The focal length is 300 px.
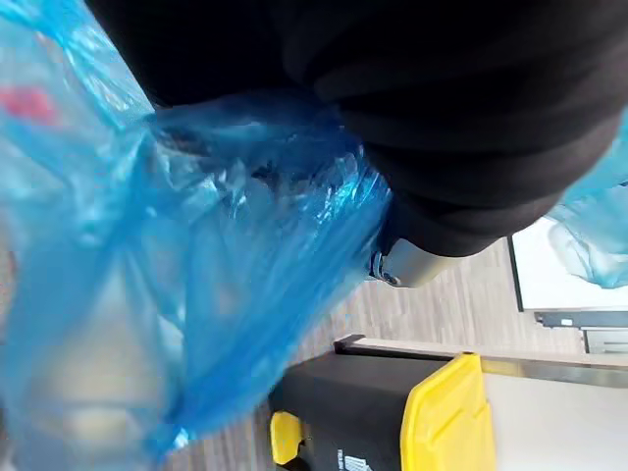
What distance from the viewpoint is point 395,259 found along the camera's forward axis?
0.388 ft

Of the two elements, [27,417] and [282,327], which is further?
[27,417]

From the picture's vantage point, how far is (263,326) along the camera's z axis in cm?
15.9

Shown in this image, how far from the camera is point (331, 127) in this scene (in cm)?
11.4

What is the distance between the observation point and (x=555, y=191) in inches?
2.37

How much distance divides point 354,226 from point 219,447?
78.2 cm

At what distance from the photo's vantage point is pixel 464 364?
62.6cm

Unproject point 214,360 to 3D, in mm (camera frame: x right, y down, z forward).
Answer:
(-64, 70, 178)

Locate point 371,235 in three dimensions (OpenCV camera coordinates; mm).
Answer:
(21, -4, 124)

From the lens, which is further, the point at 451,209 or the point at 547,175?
the point at 451,209

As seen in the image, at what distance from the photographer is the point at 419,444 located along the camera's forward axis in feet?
1.51

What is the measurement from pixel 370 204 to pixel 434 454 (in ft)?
1.72

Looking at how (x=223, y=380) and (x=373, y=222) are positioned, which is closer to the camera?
(x=373, y=222)

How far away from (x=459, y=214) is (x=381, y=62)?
0.05m

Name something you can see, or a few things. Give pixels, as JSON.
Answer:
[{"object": "blue bag", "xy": [148, 275]}]

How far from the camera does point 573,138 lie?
4.7cm

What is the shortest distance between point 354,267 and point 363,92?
103mm

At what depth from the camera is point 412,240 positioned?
0.10 metres
